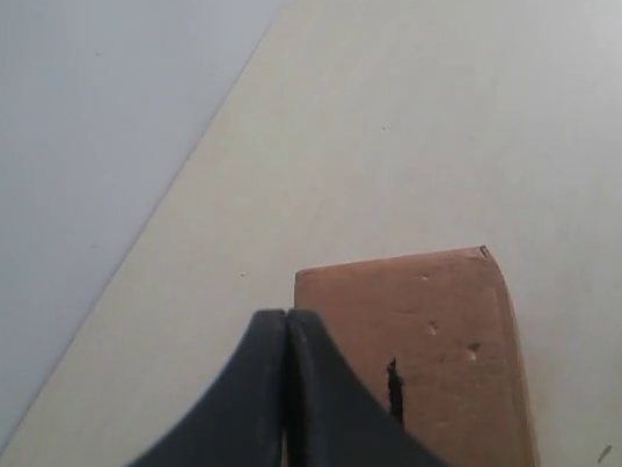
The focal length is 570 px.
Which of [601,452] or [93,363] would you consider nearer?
[601,452]

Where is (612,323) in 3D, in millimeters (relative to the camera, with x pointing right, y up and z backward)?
(209, -62, -414)

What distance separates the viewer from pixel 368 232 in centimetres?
52.3

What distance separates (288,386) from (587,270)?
1.293 ft

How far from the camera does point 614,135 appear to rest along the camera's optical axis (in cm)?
47.3

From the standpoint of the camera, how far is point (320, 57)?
654 millimetres

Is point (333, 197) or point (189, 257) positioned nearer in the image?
point (333, 197)

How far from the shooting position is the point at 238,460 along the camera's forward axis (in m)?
0.068

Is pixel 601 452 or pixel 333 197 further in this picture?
pixel 333 197

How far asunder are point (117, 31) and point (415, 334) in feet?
1.331

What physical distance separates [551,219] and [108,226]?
43.4 cm

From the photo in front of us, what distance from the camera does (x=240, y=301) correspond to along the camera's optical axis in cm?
54.6

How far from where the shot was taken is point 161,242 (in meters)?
0.623

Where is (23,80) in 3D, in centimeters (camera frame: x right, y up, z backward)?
(-24.8, 13.2, -47.9)

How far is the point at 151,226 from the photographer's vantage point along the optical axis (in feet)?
2.106

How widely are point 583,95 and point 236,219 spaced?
342 millimetres

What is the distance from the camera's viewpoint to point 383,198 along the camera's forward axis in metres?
0.533

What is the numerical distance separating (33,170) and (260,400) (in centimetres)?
50.5

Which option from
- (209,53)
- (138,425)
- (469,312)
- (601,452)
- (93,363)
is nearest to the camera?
(469,312)

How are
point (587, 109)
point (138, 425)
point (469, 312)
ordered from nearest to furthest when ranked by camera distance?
1. point (469, 312)
2. point (587, 109)
3. point (138, 425)

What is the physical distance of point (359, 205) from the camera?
1.774ft

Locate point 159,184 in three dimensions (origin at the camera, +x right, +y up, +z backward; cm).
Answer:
(-17.5, 5.6, -65.0)

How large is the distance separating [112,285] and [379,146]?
1.067 ft
